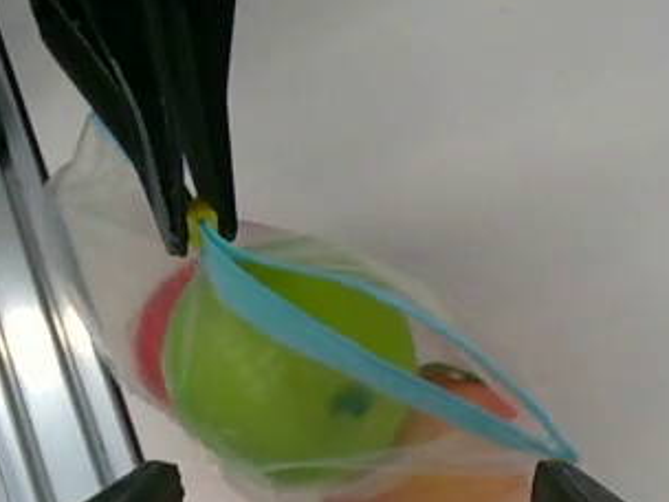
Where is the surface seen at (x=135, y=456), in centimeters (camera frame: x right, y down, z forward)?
(-9.6, 9.9, 41.0)

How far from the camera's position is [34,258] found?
1.493ft

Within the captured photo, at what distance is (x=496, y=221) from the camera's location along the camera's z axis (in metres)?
0.460

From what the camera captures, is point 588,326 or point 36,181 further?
point 36,181

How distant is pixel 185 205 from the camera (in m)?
0.234

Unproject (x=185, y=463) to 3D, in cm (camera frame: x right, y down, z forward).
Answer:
(-7.1, 10.2, 40.8)

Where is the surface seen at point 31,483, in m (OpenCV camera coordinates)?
(-0.143, 0.110, 0.404)

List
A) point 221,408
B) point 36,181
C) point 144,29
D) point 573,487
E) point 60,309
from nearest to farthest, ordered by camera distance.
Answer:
1. point 573,487
2. point 144,29
3. point 221,408
4. point 60,309
5. point 36,181

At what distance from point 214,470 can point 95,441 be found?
0.194 ft

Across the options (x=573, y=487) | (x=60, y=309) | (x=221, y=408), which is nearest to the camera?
(x=573, y=487)

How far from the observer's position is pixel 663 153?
47.5 centimetres

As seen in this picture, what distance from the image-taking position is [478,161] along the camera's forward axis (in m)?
0.475

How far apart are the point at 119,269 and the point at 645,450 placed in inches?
11.00

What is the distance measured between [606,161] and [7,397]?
335mm

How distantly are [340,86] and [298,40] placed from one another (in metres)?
0.039

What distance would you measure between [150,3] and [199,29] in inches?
0.49

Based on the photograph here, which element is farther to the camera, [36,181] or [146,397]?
[36,181]

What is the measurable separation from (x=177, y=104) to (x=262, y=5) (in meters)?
0.316

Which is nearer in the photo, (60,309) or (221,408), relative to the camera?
(221,408)

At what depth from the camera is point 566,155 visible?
476 millimetres

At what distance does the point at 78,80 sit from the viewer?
252mm

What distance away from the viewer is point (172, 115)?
22.4cm

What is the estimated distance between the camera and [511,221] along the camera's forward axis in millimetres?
460
